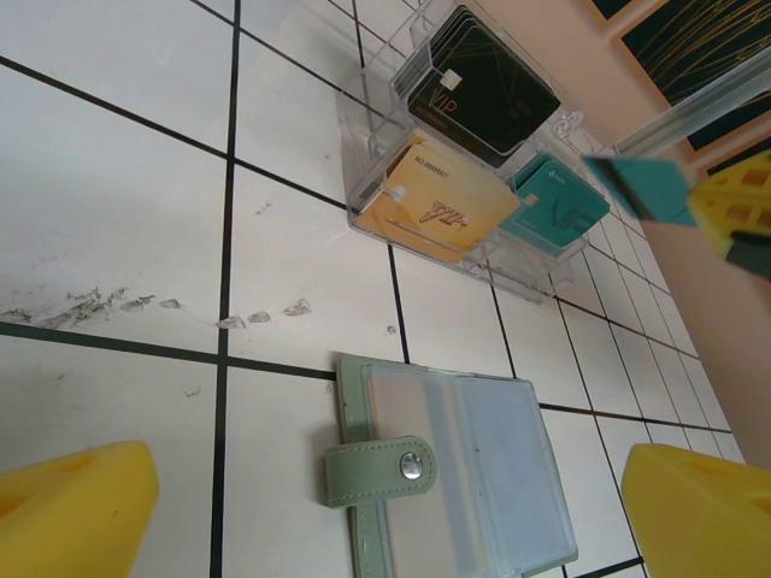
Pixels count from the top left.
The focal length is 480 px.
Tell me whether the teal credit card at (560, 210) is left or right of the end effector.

right

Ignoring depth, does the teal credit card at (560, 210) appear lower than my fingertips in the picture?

no

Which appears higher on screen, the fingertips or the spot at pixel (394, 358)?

the spot at pixel (394, 358)

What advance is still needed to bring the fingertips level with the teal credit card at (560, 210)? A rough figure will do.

26 cm

